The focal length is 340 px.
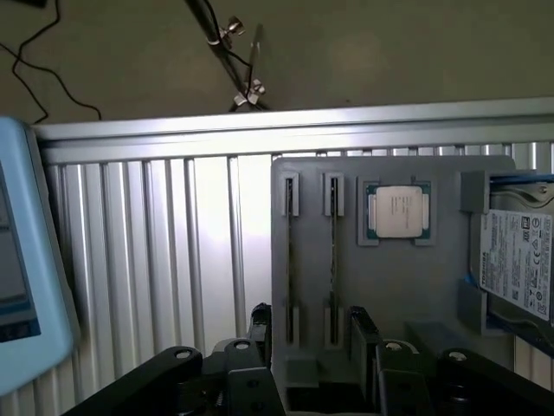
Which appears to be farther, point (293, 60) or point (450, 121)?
point (293, 60)

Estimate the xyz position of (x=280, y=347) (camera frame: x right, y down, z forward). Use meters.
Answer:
(0.003, 0.119, 0.299)

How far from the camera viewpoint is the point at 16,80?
3.903ft

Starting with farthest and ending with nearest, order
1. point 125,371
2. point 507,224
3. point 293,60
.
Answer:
point 293,60 → point 125,371 → point 507,224

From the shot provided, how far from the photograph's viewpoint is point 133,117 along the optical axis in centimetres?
117.5

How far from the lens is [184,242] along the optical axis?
30.8 centimetres

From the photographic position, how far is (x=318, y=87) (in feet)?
3.72

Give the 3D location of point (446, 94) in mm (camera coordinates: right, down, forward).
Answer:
(564, -389, 1124)

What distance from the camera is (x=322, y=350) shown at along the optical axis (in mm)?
296

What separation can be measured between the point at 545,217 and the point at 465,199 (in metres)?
0.08

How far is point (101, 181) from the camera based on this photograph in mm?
310

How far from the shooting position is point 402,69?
1129mm

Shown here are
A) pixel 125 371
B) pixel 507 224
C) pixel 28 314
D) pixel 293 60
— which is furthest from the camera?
pixel 293 60

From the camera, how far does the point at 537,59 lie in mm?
1101

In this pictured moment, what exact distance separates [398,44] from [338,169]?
1049 mm

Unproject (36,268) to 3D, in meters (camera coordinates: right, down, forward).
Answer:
(-0.195, 0.046, 0.275)

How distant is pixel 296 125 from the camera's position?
299 mm

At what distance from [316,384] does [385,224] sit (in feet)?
0.45

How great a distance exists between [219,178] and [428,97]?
1.05 m

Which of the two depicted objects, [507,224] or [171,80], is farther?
[171,80]

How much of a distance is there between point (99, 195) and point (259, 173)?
148mm

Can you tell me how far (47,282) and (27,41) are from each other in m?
1.32

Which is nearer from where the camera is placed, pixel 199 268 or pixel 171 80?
pixel 199 268
